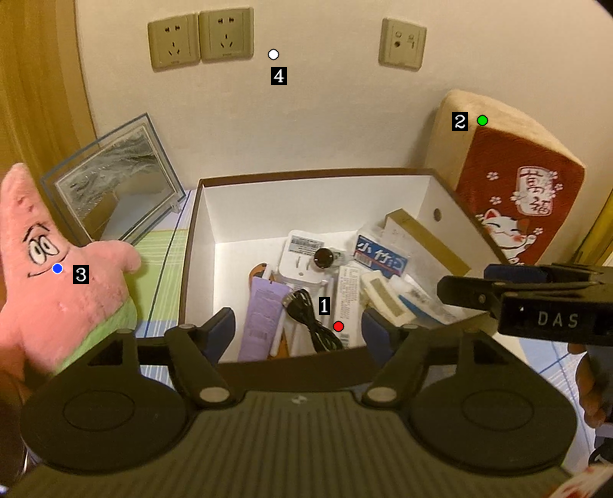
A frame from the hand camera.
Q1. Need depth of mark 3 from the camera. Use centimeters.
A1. 20.4cm

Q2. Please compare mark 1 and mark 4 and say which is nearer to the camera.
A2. mark 1

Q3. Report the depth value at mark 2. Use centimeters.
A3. 29.5cm

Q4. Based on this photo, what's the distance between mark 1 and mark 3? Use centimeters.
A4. 29.9cm

